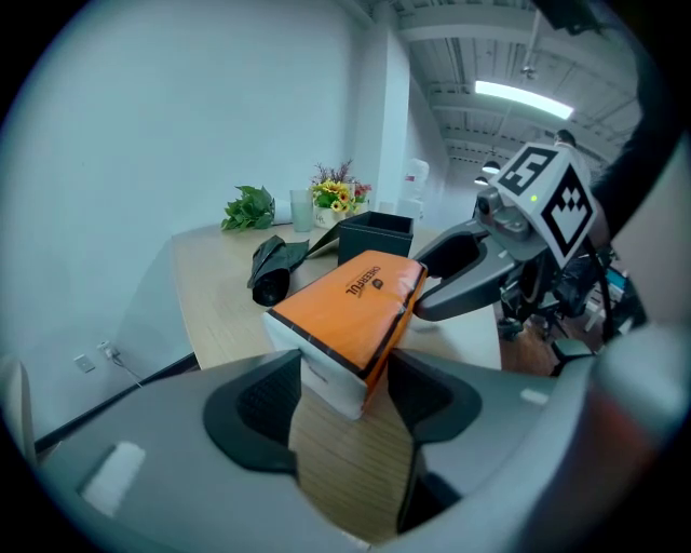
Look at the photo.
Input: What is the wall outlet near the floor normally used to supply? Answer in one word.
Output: Electricity
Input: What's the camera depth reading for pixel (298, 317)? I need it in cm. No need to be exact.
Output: 10 cm
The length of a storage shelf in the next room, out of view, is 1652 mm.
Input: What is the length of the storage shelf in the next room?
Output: The storage shelf in the next room is 1652 mm long.
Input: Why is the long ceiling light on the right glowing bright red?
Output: The long ceiling light is glowing white, not red.
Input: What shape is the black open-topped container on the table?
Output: Box-shaped, with straight sides
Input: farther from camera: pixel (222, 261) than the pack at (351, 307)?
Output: yes
